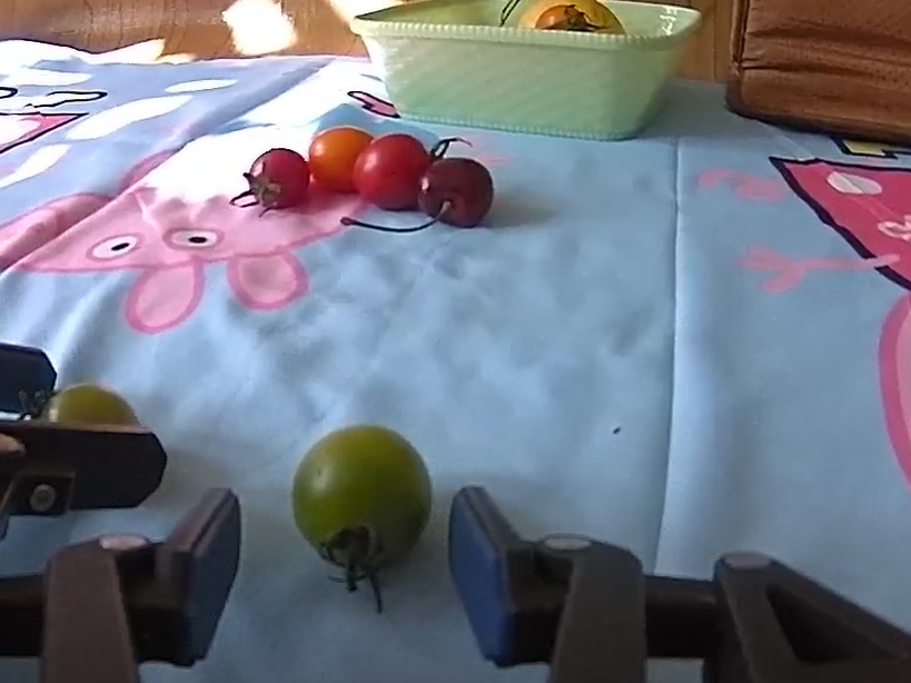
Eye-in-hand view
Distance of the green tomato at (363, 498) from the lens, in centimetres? 14.0cm.
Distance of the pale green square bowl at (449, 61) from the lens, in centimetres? 38.8cm.
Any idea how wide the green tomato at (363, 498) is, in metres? 0.026m.
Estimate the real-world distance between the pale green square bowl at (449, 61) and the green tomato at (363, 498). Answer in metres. 0.296m.
